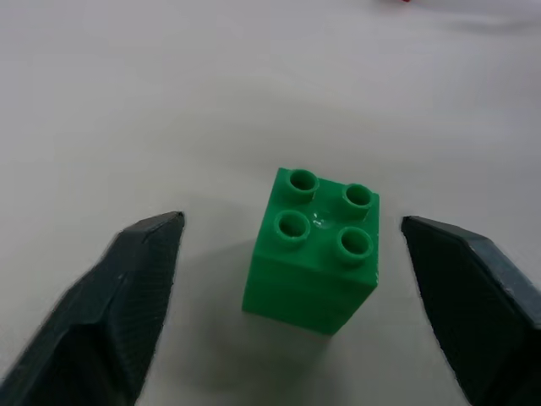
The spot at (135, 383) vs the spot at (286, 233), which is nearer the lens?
the spot at (135, 383)
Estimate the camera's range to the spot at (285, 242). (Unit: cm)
8.0 cm
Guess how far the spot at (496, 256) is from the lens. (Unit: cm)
6.9 cm
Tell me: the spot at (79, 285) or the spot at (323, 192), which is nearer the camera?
the spot at (79, 285)
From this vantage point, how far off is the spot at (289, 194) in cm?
9.1 cm
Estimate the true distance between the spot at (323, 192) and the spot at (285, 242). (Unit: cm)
2.3 cm
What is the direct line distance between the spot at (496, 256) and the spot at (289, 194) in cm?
5.0 cm
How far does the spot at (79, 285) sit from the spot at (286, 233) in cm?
4.8 cm
